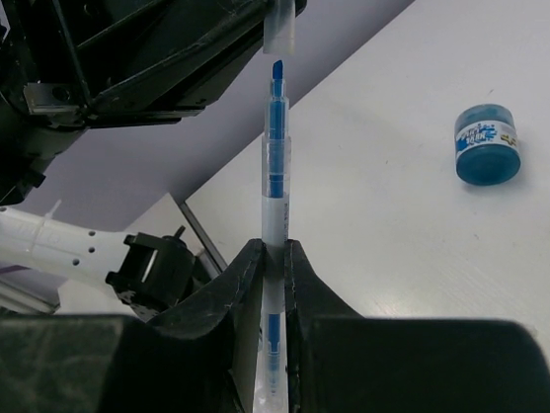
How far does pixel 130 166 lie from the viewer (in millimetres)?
685

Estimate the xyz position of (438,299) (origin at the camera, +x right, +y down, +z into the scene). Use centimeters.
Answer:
(16.7, 9.5, 39.0)

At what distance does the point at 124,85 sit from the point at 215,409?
0.116 metres

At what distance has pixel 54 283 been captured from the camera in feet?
2.392

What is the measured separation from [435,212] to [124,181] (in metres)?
0.519

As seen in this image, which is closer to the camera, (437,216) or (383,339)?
(383,339)

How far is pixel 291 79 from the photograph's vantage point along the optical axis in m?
0.757

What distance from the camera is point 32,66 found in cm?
15.3

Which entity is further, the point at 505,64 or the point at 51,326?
the point at 505,64

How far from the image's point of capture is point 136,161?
686 mm

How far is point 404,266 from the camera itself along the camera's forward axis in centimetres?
43.0

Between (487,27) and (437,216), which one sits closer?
(437,216)

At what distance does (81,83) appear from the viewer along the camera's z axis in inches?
5.83

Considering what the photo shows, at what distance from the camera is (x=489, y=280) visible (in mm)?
376

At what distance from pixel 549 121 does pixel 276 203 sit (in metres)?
0.462

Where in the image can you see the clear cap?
(280, 21)

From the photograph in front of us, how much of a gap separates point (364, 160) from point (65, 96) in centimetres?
45.6

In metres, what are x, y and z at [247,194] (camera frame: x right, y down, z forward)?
(-0.045, -0.021, 0.641)
